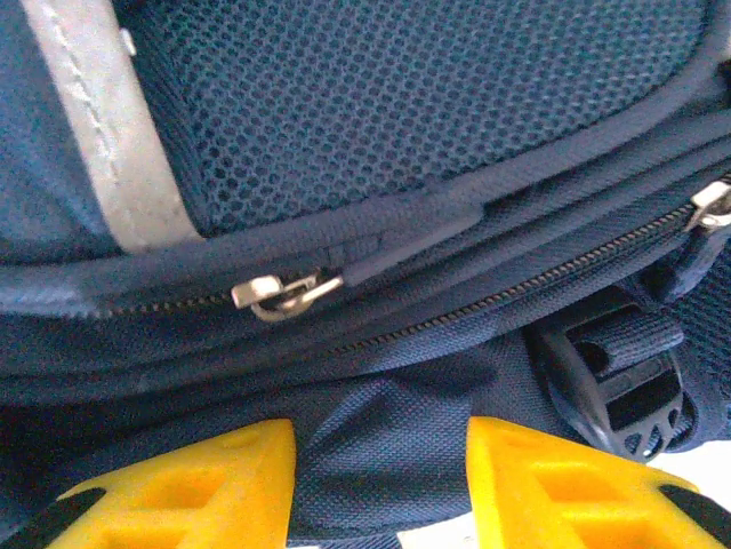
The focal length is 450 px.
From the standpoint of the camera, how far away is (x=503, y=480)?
68mm

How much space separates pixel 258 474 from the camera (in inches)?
2.75

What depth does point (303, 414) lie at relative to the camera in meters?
0.110

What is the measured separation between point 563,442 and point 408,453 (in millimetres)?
48

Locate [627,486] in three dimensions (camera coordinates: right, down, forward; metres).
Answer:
(0.036, 0.030, 0.063)

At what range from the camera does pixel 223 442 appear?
78mm

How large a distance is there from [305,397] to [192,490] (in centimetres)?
4.0

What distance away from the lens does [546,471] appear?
0.228ft

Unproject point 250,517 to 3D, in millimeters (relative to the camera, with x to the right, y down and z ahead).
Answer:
(-18, 36, 66)

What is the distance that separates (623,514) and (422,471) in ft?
0.210

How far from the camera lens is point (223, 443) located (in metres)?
0.078

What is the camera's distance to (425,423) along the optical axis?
114 mm

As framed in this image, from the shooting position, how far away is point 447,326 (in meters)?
0.111

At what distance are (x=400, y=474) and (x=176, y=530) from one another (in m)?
0.068

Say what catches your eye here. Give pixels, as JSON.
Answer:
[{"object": "black buckle", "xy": [623, 383]}]
